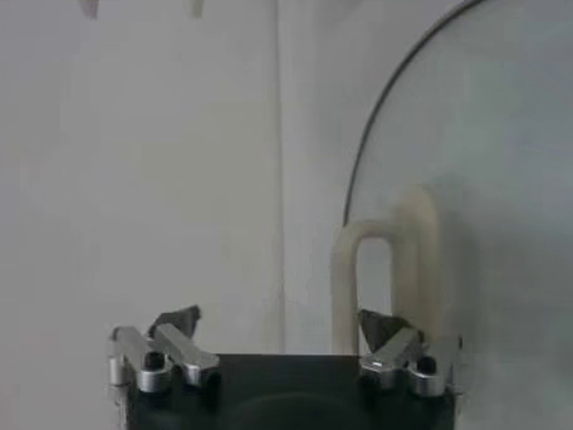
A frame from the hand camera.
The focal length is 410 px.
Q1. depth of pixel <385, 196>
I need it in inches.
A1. 11.7

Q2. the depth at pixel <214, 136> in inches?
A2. 20.2

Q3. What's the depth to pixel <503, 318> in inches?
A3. 7.9

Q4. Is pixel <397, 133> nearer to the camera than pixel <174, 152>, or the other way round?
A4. pixel <397, 133>

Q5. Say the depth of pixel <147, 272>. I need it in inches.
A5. 19.5

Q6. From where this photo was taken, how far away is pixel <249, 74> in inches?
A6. 20.6

